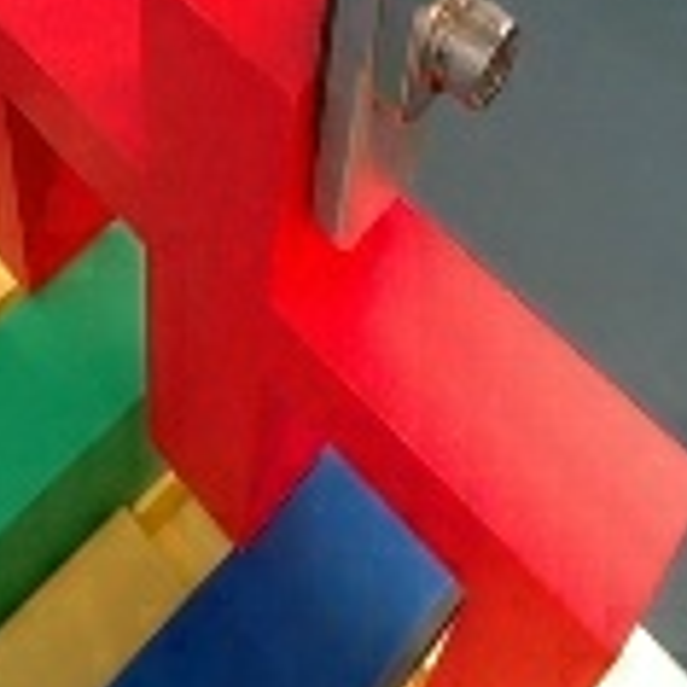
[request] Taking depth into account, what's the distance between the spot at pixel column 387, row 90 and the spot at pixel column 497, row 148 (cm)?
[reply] 29.9 cm
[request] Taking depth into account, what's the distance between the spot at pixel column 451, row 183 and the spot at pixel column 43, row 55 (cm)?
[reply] 24.9 cm
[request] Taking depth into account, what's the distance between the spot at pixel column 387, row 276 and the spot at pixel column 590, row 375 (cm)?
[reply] 3.3 cm
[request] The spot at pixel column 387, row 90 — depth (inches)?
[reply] 4.6 in
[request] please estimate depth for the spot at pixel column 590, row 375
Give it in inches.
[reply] 5.9 in
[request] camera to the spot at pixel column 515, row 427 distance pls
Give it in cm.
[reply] 14.2 cm
